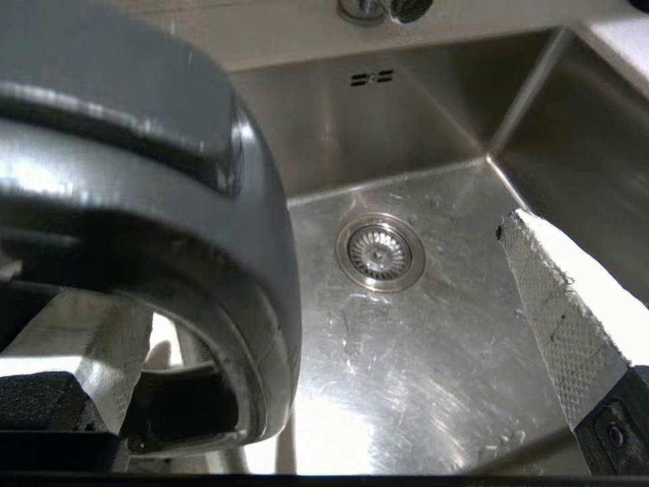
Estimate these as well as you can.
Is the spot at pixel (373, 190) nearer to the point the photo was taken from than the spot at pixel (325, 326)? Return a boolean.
false
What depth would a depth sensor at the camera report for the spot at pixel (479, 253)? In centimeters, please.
The depth is 58.2 cm.
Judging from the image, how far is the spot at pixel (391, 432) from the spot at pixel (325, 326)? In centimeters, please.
13.0 cm
